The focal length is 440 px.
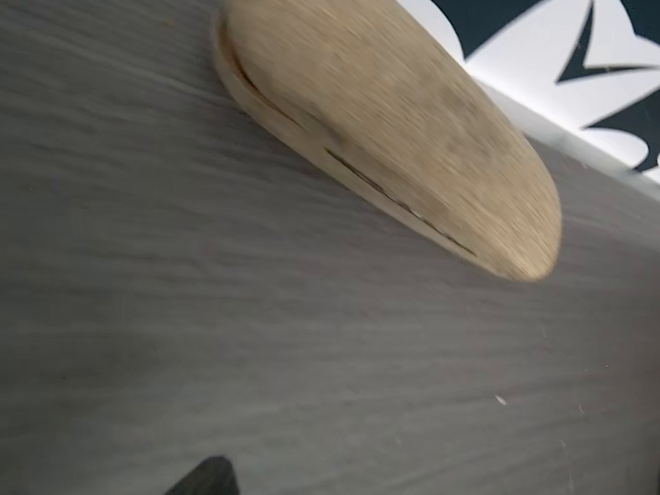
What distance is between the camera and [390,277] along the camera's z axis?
0.568ft

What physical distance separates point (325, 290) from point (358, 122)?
5.7 cm

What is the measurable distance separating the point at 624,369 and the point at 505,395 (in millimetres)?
124

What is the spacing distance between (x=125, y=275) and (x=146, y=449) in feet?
0.139

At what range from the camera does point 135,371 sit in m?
0.129

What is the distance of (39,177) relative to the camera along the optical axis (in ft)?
0.421

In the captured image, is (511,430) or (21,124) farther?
(511,430)

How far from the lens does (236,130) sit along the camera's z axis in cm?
15.4

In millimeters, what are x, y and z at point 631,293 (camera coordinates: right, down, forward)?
(218, 32, 275)

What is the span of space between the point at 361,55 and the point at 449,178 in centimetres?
4.8

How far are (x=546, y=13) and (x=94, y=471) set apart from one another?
24.3cm

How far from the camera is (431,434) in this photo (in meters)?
0.169

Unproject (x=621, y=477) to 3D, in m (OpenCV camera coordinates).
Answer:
(0.173, 0.129, 0.228)

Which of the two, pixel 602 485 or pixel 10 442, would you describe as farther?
pixel 602 485

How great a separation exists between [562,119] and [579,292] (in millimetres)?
120

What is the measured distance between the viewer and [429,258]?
185 millimetres

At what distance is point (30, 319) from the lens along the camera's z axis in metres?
0.122

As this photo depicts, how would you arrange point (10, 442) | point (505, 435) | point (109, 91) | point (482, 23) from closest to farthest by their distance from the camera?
point (10, 442) → point (109, 91) → point (505, 435) → point (482, 23)

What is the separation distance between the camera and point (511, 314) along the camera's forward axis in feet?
0.673

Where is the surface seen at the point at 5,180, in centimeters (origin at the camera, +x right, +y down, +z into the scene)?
(-7.4, -1.5, 12.5)

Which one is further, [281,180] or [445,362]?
[445,362]

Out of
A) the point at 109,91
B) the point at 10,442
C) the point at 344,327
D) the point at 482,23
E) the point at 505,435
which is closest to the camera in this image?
the point at 10,442

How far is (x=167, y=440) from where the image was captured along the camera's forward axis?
129mm
